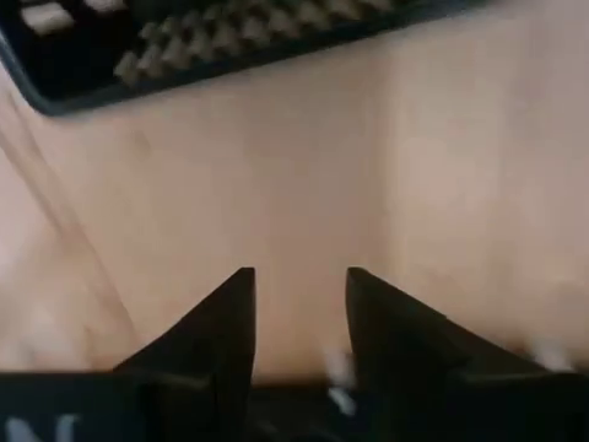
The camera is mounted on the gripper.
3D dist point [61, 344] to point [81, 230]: 94 millimeters
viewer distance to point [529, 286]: 193 millimeters
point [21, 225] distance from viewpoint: 185 millimeters
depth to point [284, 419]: 262 millimeters
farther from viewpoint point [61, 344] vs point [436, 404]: point [61, 344]
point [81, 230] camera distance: 185 millimeters
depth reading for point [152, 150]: 162 millimeters
